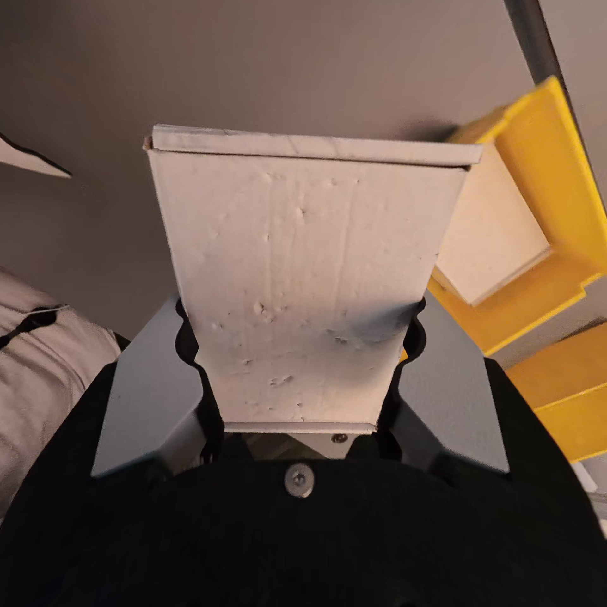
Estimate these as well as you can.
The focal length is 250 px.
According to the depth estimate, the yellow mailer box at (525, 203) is 26.5 cm from the camera.
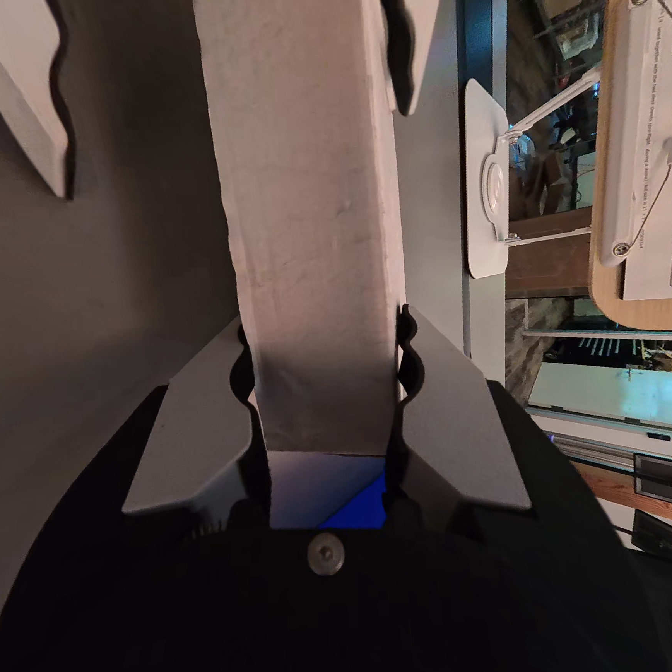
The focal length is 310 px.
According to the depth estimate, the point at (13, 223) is 10.1 cm from the camera.
